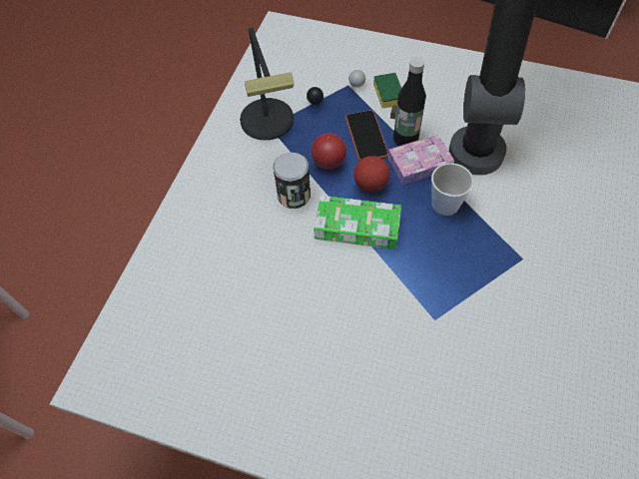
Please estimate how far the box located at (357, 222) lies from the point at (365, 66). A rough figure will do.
0.5 metres.

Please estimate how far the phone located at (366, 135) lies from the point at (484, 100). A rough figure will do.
0.3 metres.

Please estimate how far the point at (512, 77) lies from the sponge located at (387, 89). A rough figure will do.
0.4 metres.

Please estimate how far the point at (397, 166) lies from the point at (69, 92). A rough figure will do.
1.6 metres.

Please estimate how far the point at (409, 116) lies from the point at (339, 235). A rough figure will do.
0.3 metres.

